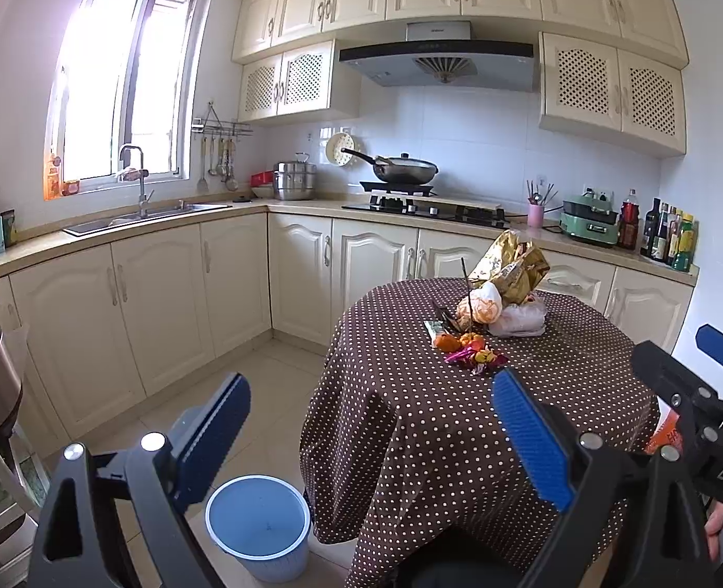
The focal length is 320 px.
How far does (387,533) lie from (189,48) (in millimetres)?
2426

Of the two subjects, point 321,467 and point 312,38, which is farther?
point 312,38

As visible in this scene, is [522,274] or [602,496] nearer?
[602,496]

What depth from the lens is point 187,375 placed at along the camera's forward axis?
1.307 m

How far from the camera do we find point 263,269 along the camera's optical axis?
5.490 ft

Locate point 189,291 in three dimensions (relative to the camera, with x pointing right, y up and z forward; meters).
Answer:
(-0.749, 0.005, 1.254)

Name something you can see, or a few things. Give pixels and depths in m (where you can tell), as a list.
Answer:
- blue bin [259, 526]: 0.700 m
- round table [420, 407]: 0.338 m
- crumpled gold bag [516, 266]: 0.494 m
- sink [151, 215]
- white plastic bag [521, 321]: 0.473 m
- wok [404, 173]: 1.441 m

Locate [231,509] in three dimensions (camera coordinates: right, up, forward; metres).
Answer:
(-0.337, -0.555, 0.642)

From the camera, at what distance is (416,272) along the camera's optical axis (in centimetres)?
132.1

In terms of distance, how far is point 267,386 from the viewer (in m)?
1.438

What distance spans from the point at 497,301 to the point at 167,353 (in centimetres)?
130.1

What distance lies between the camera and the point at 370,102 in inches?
68.20

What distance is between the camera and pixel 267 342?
181.8 centimetres

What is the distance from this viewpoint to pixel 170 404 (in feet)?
3.947

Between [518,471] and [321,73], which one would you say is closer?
[518,471]

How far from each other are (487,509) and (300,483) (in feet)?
2.665

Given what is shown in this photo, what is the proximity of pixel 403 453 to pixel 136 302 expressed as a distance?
3.782 feet

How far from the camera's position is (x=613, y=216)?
0.968m
